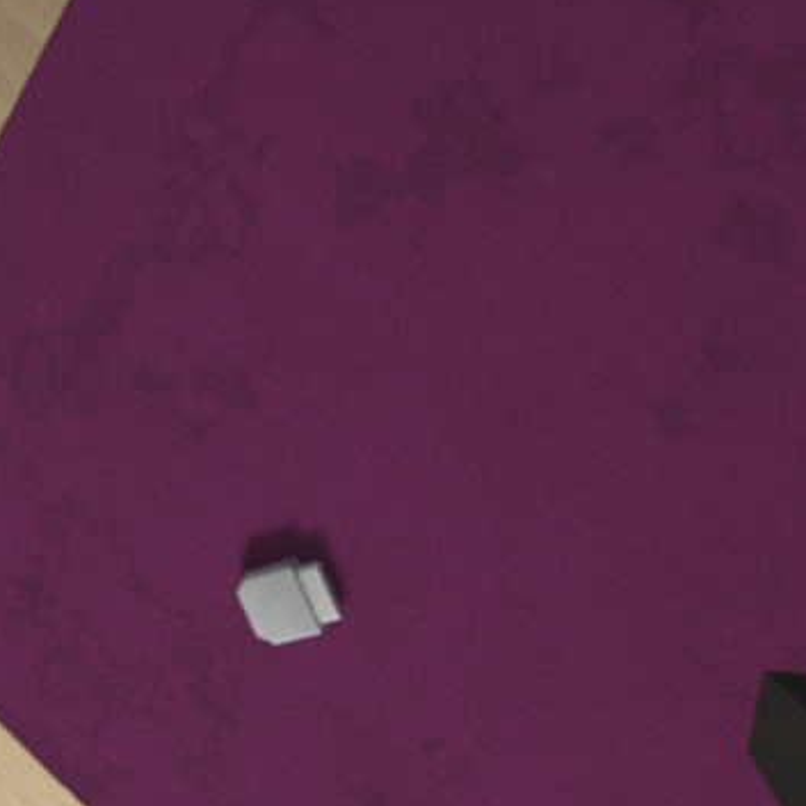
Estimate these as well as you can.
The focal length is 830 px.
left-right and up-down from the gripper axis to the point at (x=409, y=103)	Right by 2.4 cm and up by 7.7 cm
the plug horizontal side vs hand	Left
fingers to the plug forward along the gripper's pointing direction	19.3 cm
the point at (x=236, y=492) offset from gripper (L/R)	Left by 3.3 cm
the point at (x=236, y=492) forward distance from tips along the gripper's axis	20.6 cm
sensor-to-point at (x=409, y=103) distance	24.4 cm
